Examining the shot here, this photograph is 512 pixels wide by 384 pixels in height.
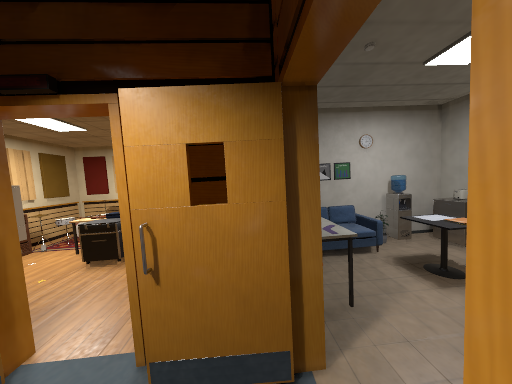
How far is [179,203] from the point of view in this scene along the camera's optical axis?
116.1cm

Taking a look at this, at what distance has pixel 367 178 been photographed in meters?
4.026

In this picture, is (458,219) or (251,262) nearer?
(251,262)

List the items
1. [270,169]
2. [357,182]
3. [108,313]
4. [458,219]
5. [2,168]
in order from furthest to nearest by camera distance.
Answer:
[357,182] > [458,219] > [108,313] > [2,168] > [270,169]

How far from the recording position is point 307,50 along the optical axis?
2.881 ft

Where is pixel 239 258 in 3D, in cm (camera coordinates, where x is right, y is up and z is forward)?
(-11.0, -44.2, 119.8)

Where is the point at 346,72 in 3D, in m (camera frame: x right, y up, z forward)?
(1.290, 1.704, 2.568)

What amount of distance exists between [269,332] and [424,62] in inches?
143.55

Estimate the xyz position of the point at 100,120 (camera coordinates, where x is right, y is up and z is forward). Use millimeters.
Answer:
(-3331, 1531, 3857)

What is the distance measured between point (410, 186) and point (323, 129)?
2.411 metres

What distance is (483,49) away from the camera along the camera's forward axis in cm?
20.5

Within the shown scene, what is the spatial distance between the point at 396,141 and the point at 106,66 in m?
5.019

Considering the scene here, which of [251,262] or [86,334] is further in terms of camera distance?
[86,334]

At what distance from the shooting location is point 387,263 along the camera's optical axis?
2.875m

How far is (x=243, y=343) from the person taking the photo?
1.238 metres

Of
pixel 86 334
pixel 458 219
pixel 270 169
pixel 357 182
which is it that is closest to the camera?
pixel 270 169

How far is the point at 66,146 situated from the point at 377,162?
9.171 meters

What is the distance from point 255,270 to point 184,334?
65.1cm

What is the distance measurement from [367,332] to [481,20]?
220.1 cm

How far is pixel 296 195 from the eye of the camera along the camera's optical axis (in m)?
1.252

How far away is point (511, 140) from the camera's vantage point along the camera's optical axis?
188 millimetres

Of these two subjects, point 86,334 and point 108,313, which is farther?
point 108,313

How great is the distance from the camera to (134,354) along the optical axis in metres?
1.558
